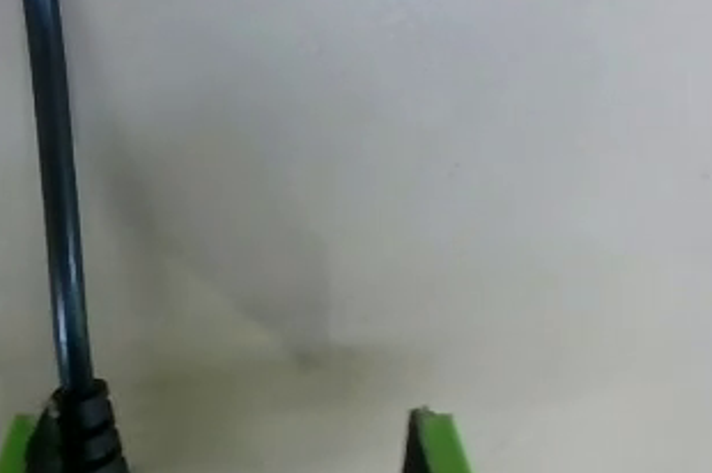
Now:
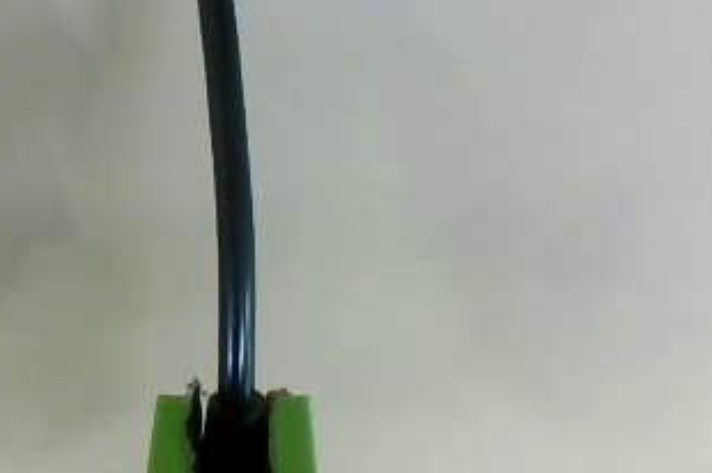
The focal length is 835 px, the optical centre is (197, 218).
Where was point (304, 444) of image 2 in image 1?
on the gripper
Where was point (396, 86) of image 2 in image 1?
[616, 373]
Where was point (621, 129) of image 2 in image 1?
out of view
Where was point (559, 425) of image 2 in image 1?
out of view
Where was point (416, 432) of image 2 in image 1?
out of view
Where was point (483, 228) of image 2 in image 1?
out of view
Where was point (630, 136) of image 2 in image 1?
out of view
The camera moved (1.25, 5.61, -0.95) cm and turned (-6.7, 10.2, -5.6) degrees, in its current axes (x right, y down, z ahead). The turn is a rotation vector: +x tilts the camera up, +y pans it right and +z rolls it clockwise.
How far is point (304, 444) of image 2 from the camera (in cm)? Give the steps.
Same point in image 1: it moves with the camera, so can't triangulate
Estimated depth ≈ 12.5 cm
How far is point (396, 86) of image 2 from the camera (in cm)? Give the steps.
Same point in image 1: (616, 373)
Lens distortion: too large to triangulate
Estimated depth ≈ 20.5 cm
